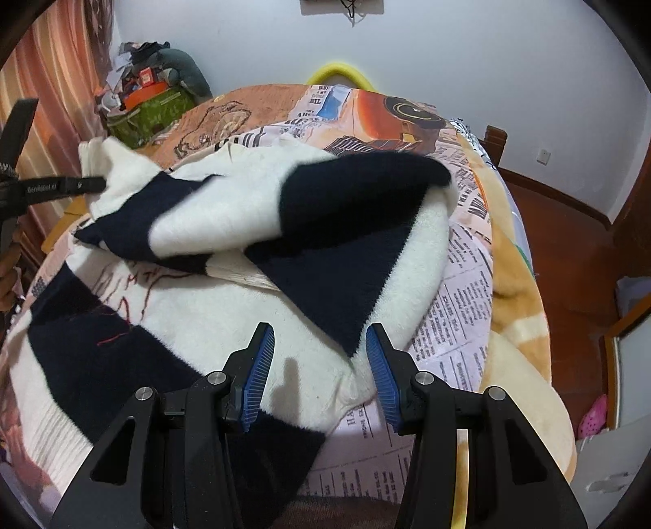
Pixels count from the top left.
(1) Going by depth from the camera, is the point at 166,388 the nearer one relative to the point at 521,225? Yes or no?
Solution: yes
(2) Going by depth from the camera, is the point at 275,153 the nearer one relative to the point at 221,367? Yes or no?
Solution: no
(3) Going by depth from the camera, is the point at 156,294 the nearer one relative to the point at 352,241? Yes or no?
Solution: no
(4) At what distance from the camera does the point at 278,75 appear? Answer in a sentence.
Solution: I'd estimate 1102 mm.
